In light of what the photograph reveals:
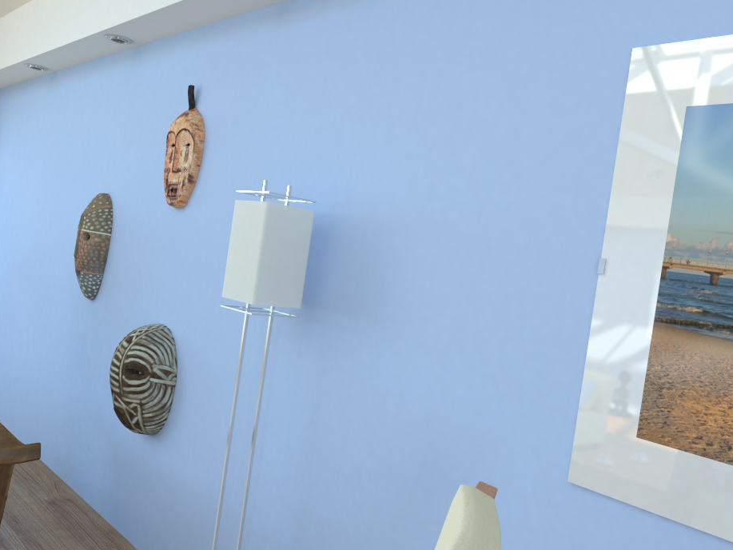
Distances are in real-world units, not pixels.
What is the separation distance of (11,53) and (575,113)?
388cm

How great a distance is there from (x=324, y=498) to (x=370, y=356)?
1.51 ft

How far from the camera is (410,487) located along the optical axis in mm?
1870

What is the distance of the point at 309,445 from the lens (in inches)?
86.1

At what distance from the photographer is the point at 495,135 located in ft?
5.82

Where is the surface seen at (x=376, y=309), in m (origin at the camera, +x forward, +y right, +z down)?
(2.03, 0.03, 0.10)

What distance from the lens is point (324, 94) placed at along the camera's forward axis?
7.54 ft

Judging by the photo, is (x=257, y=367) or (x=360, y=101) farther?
(x=257, y=367)

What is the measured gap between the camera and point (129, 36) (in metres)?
3.27

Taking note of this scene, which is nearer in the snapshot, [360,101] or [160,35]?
[360,101]

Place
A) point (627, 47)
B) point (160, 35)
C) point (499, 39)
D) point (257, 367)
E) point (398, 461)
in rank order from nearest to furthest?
point (627, 47) → point (499, 39) → point (398, 461) → point (257, 367) → point (160, 35)

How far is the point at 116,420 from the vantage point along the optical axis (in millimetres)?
3197

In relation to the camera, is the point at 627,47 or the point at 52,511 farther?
the point at 52,511

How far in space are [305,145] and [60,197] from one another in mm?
2257

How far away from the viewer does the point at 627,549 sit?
1.43m

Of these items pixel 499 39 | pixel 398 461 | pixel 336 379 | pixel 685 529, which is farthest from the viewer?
pixel 336 379

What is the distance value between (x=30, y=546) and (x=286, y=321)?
1512mm

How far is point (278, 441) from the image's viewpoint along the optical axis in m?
2.30

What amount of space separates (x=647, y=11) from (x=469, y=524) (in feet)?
3.74

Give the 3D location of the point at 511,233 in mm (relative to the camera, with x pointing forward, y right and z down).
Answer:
(1712, 348, -101)

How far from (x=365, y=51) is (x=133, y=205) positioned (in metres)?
1.59

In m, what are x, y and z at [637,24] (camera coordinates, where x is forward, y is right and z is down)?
(1.52, 0.58, -0.54)

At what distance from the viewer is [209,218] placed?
2758 mm
